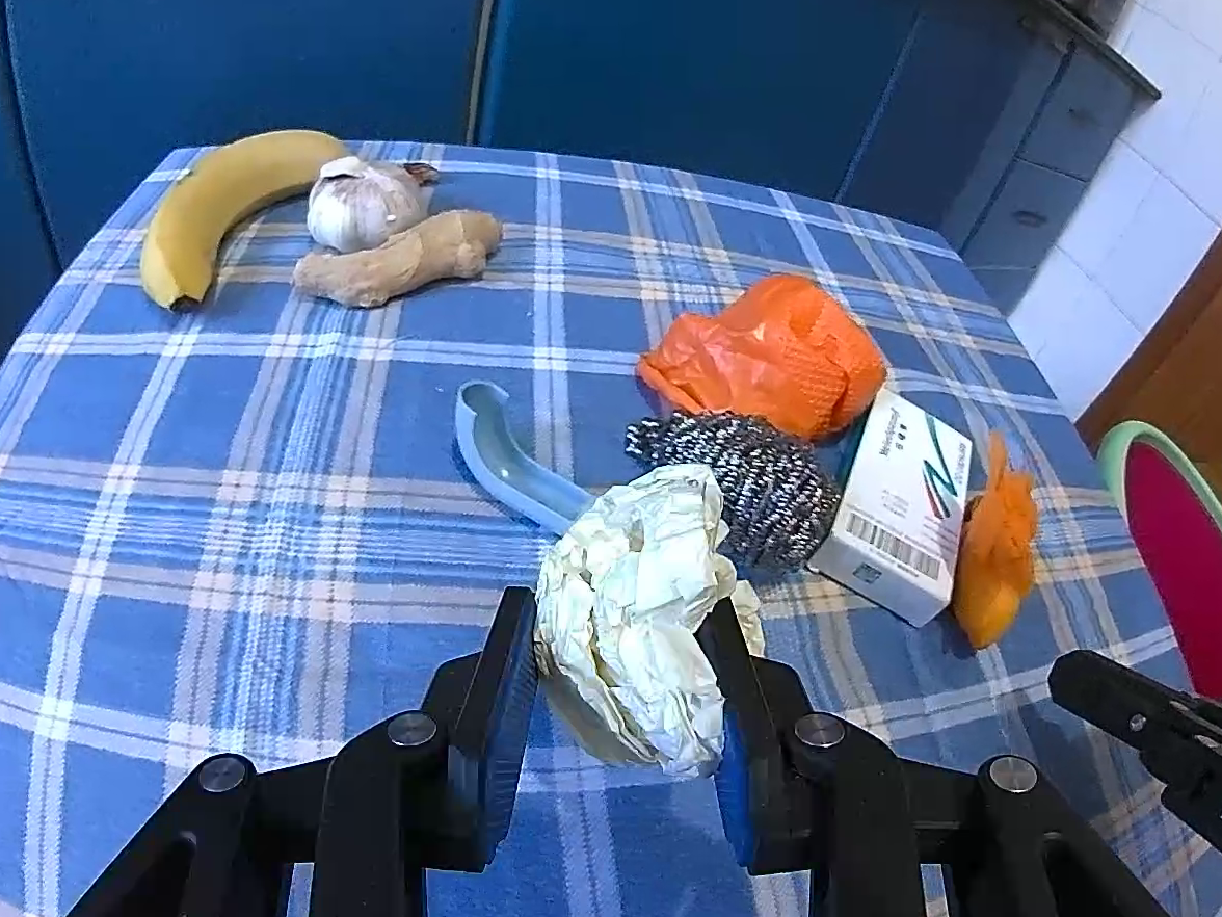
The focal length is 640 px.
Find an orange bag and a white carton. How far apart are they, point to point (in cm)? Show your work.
Orange bag: pixel (784, 357), depth ≈ 21.7 cm
White carton: pixel (894, 540), depth ≈ 19.9 cm
Offset across the image ≈ 7.1 cm
Depth offset = 21.7 − 19.9 = 1.8 cm
Total distance = √(offset across the image² + depth offset²) = √(7.1² + 1.8²) = 7.3 cm
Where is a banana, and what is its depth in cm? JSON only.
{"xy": [264, 169], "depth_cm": 25.9}
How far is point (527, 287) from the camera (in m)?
0.271
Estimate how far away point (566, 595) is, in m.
0.107
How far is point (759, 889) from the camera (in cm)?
13.7
